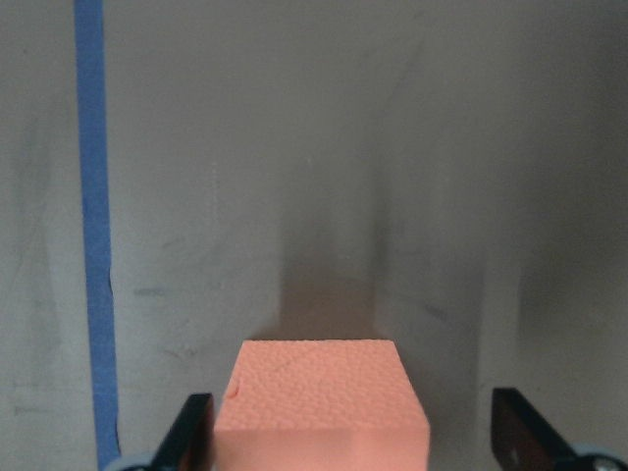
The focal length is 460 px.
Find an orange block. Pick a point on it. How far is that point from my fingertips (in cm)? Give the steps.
Where the fingertips would meet: pixel (350, 401), depth ≈ 16.0 cm
Orange block: pixel (310, 404), depth ≈ 12.9 cm
Forward = object depth − fingertip depth = 12.9 − 16.0 = -3.1 cm
Right of the fingertips ≈ -1.4 cm
Down from the fingertips ≈ -1.0 cm
Straight-line distance = √(forward² + right² + down²) = √((-3.1)² + (-1.4)² + (-1.0)²) = 3.5 cm
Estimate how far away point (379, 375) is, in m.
0.15
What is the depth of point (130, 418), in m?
0.19
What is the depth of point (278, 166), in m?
0.17
